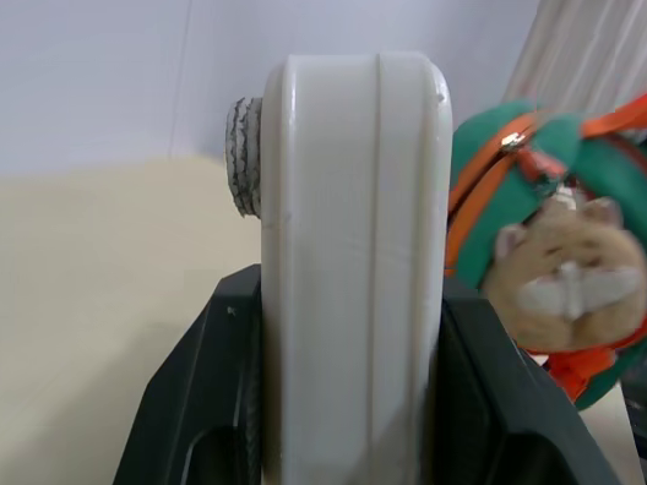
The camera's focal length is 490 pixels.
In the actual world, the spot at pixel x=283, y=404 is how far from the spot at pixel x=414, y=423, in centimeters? The distance is about 1.9 cm.
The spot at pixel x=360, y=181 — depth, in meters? Estimated at 0.071 m.
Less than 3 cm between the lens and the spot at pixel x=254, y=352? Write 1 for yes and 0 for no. 0
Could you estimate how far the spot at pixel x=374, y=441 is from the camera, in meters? 0.070 m.
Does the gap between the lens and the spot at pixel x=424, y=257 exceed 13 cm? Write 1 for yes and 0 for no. 0
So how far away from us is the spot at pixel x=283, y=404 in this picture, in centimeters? Roughly 7.1 cm from the viewpoint.
